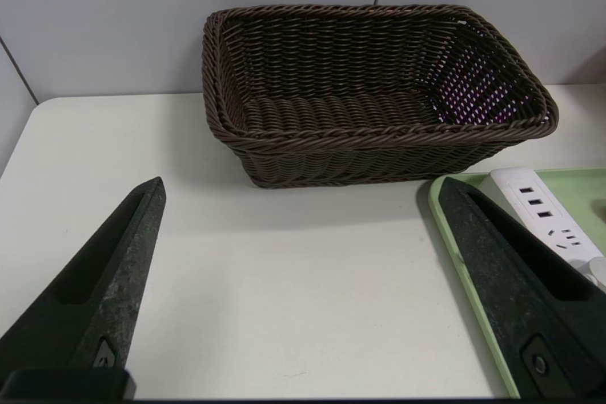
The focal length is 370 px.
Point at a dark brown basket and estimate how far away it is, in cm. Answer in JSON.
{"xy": [370, 93], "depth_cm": 45.4}
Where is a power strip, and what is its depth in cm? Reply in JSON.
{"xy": [512, 186], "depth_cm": 34.1}
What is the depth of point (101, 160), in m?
0.395
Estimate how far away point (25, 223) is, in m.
0.344
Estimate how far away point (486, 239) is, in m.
0.093
